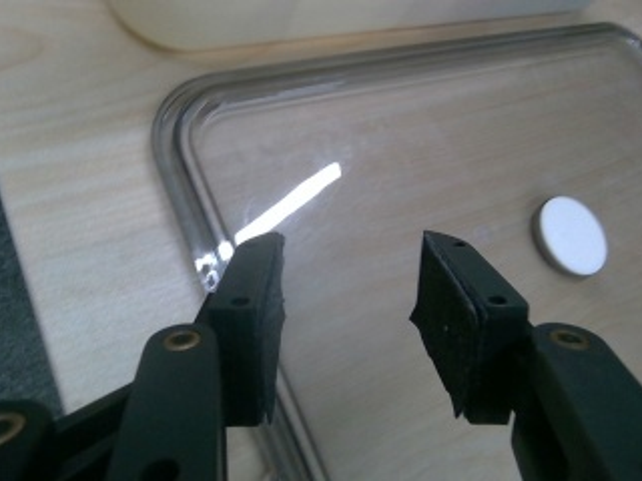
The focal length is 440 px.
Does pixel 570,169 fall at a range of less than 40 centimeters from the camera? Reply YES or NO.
YES
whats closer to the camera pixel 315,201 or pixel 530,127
pixel 315,201
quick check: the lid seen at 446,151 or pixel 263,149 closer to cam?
pixel 263,149
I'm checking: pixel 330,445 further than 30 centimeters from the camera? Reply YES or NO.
NO
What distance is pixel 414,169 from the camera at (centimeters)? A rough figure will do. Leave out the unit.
17
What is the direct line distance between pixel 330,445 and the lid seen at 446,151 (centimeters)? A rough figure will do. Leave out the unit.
12
